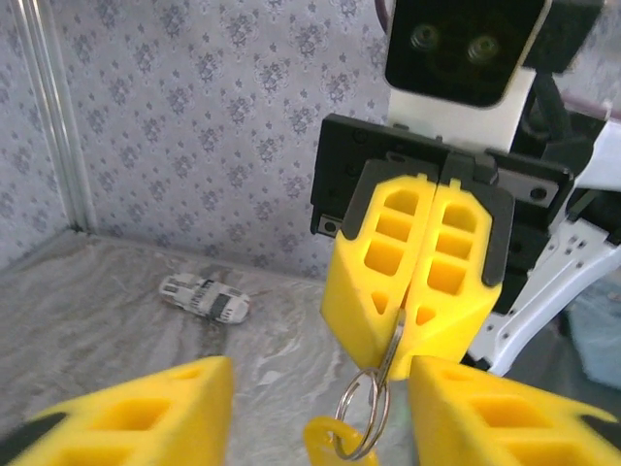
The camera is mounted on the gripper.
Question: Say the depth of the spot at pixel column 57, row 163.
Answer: 76.9 cm

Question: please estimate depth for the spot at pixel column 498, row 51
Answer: 11.5 cm

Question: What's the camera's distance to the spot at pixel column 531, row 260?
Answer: 15.9 cm

